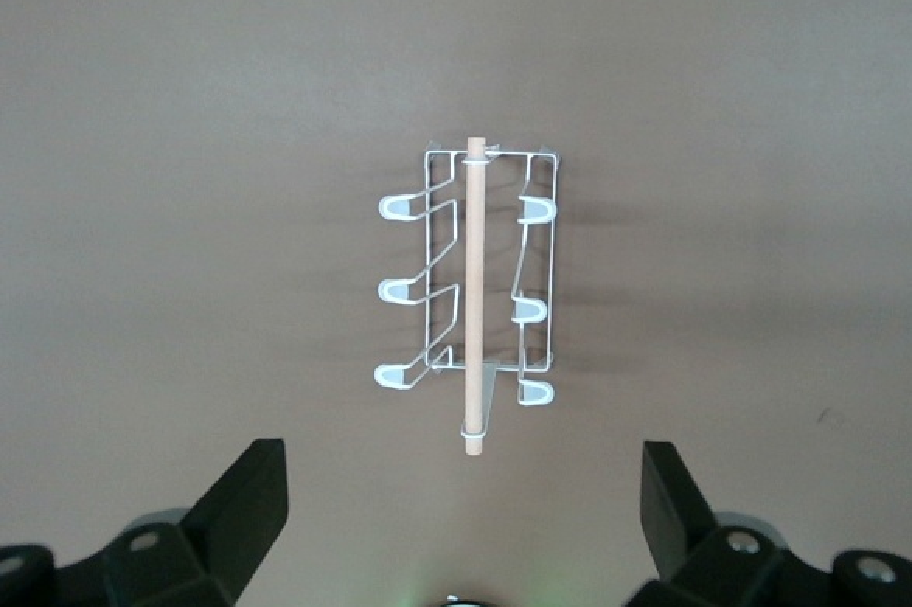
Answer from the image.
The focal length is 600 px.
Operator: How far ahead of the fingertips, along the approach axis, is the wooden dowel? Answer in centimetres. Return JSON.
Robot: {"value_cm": 28.4}
